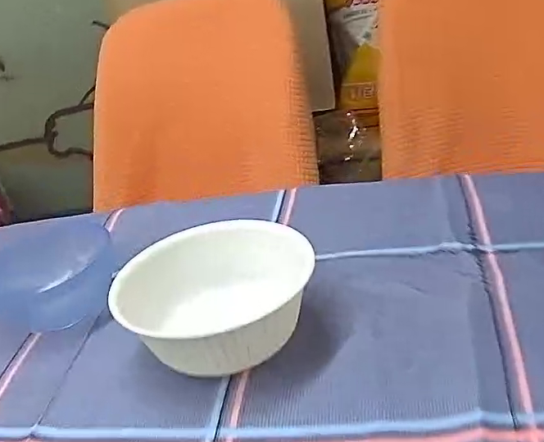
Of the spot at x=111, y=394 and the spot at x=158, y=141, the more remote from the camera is the spot at x=158, y=141.
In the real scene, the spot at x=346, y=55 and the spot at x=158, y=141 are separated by 47 cm, point to point.
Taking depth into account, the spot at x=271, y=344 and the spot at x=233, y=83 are 65 cm apart.
